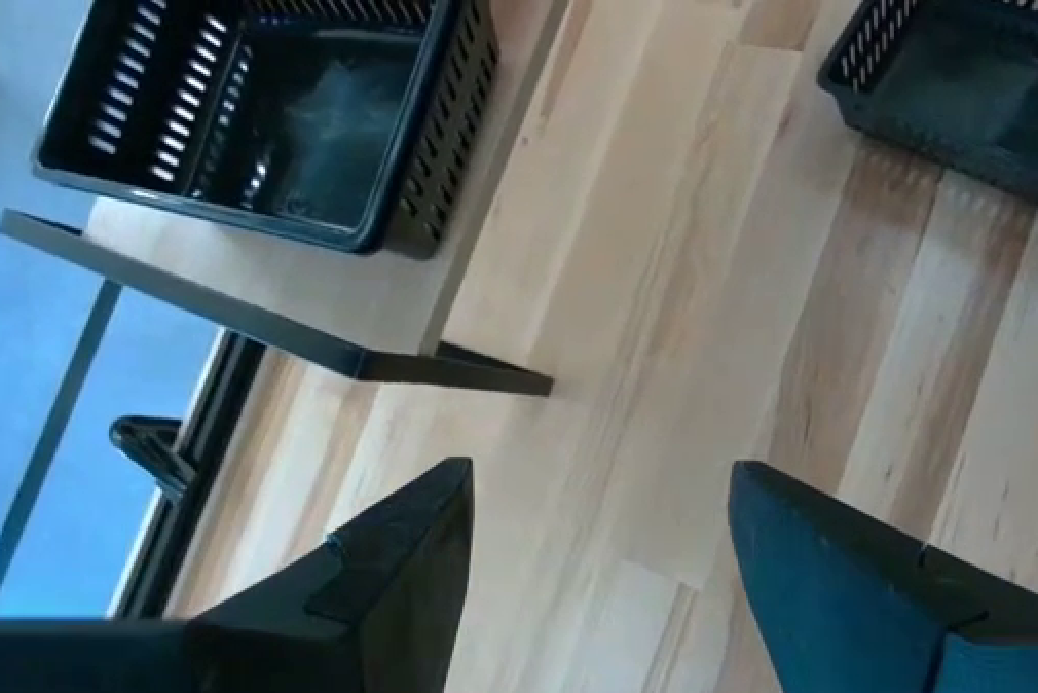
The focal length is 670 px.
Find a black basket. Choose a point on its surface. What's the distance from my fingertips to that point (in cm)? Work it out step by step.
Where the fingertips would meet: pixel (615, 493), depth ≈ 11.0 cm
Black basket: pixel (272, 116), depth ≈ 27.8 cm
Ahead = object depth - fingertip depth = 27.8 - 11.0 = 16.8 cm
Right of the fingertips ≈ -12.8 cm
Down from the fingertips ≈ -12.8 cm
Total distance = sqrt(ahead^2 + right^2 + down^2) = sqrt(16.8^2 + (-12.8)^2 + (-12.8)^2) = 24.7 cm
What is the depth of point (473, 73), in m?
0.230
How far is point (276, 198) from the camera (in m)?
0.269
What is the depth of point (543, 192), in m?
0.407
